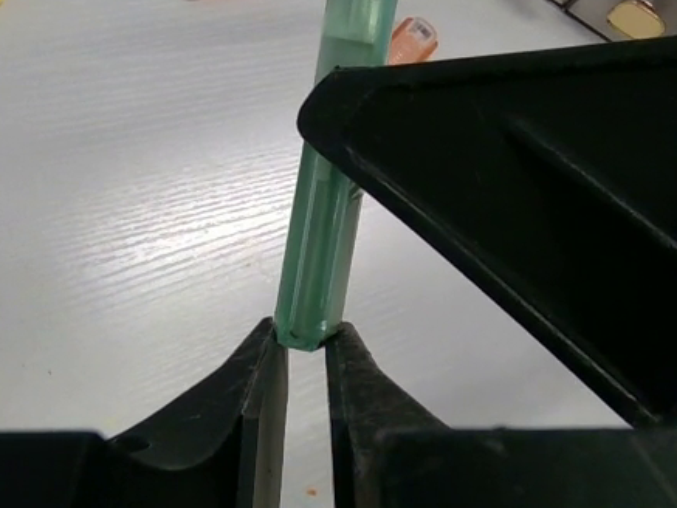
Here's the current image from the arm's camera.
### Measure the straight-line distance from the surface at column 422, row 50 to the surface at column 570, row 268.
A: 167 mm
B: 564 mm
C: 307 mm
C

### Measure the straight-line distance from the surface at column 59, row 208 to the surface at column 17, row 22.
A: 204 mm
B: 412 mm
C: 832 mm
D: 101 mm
D

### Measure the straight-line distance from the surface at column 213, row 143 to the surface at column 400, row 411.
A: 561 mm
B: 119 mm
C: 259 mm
C

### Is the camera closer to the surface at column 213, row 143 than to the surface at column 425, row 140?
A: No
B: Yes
A

